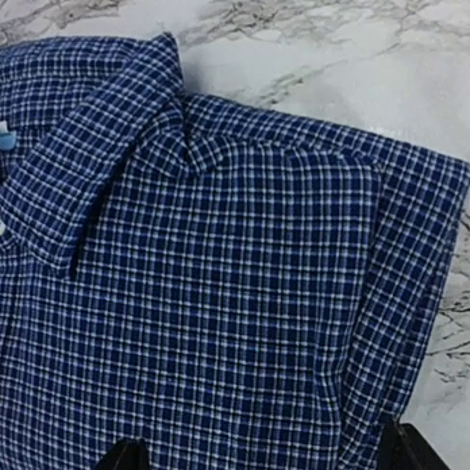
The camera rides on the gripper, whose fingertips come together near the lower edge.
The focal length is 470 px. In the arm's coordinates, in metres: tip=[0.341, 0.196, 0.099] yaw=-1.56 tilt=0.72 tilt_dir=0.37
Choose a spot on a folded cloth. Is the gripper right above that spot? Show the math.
Folded cloth: pixel (165, 311)
Spot straight below the gripper: (304, 412)
Gap right in the picture ≈ -0.050 m
Gap up in the picture ≈ 0.036 m
Picture right, in the arm's axes = (cos(yaw), sin(yaw)) = (cos(-1.56), sin(-1.56)) = (0.011, -1.000)
Picture up, in the arm's axes = (-sin(yaw), cos(yaw)) = (1.000, 0.011)
Move = gap right * picture right + gap up * picture up = -0.050 * (0.011, -1.000) + 0.036 * (1.000, 0.011) = (0.035, 0.050) m
Target = tip + move = (0.341, 0.196) + (0.035, 0.050) = (0.376, 0.246) m
Distance to move = sqrt(0.035^2 + 0.050^2) = 0.061 m
Lined up (within 0.02 m)? 0.061 >= 0.02, so no
